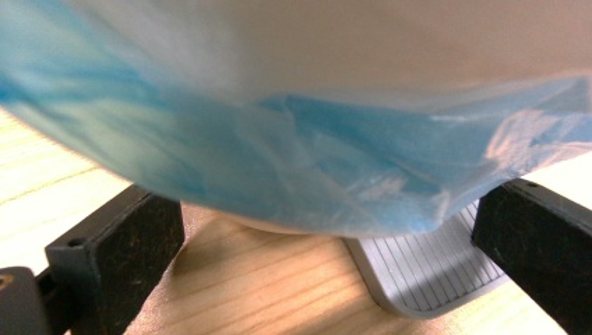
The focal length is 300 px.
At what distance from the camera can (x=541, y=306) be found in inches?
2.64

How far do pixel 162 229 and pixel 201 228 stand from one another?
0.086 ft

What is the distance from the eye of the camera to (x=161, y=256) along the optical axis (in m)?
0.08

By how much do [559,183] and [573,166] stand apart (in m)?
0.01

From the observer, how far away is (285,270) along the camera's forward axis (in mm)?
98

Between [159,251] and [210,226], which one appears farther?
[210,226]

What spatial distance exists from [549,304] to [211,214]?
0.309 ft

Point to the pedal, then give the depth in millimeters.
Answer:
[433, 268], 85 millimeters

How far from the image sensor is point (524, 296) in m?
0.09

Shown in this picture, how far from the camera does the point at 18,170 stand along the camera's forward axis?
0.353ft

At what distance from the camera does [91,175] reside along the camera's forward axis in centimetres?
10.9

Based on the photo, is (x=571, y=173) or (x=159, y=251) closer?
(x=159, y=251)

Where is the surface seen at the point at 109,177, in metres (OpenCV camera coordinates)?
(-0.068, 0.004, 0.109)

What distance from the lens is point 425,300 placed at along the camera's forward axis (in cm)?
9.0

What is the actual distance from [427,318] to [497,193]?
0.04 meters

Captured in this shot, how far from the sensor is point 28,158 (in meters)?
0.11

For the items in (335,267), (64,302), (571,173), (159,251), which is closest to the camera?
(64,302)

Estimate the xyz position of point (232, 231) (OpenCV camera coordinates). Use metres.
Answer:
(-0.022, 0.021, 0.103)
